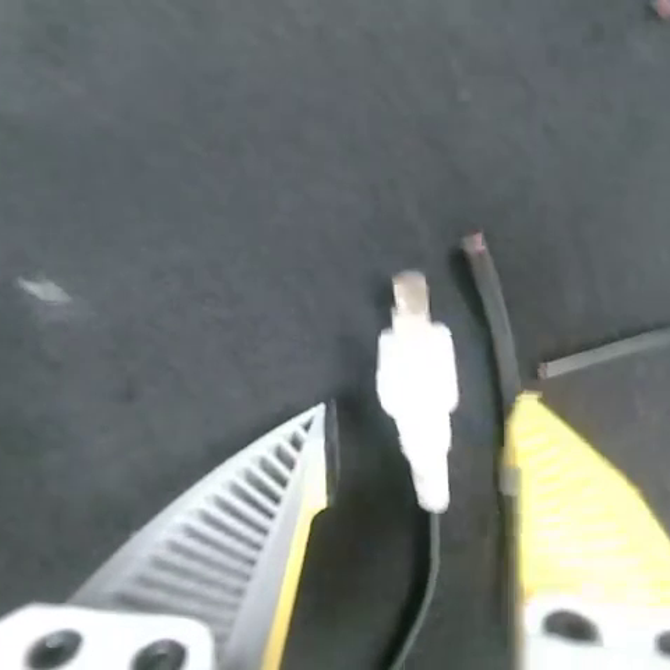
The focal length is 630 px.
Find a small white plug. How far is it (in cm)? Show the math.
Position in the image: (416, 387)
Opposite edges: (377, 392), (458, 392)
Size in the image = 458 - 377 = 81 px
Real size ≈ 1.7 cm
Distance = focal length * real size / size in the image = 630 * 1.7 / 81 = 13.2 cm
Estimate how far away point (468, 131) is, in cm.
13.0
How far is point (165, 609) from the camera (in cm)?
8.1
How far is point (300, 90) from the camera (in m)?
0.117
